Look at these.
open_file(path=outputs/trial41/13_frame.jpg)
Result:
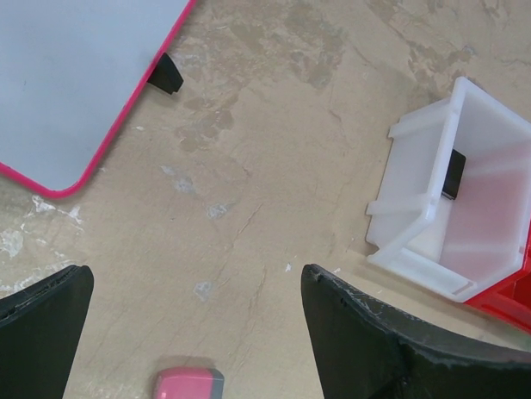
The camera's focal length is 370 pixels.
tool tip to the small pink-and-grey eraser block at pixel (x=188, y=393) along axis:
0.7 cm.
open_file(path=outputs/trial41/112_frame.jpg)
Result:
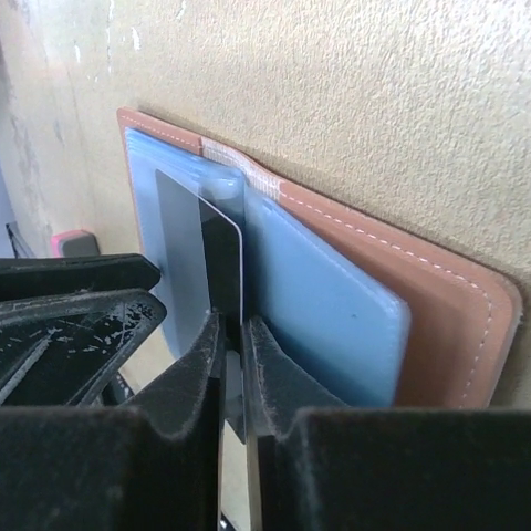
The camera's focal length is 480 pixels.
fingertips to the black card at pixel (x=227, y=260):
2.2 cm.
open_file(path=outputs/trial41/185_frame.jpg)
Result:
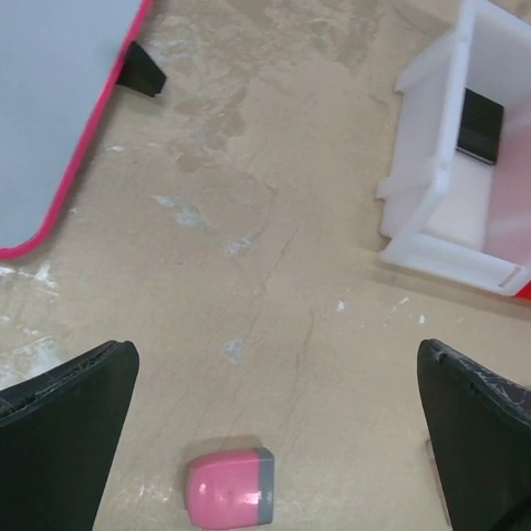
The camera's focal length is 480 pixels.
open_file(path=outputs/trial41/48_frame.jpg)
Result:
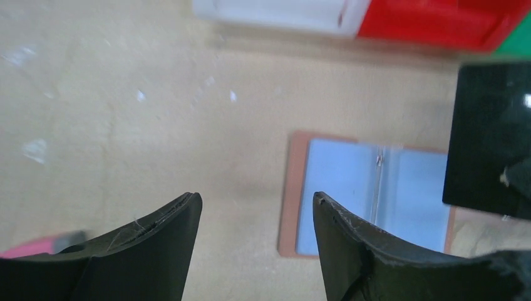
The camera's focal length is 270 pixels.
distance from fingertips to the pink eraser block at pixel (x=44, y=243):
15.4 cm.
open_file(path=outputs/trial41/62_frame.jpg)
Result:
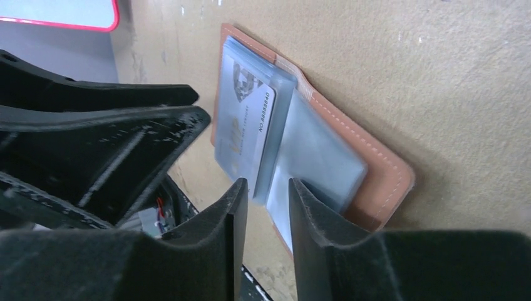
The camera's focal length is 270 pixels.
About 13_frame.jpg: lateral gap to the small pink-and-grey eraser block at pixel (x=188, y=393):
Left: 1.2 cm.
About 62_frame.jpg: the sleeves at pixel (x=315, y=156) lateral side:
Right.
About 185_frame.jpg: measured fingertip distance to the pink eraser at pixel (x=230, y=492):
17.9 cm.
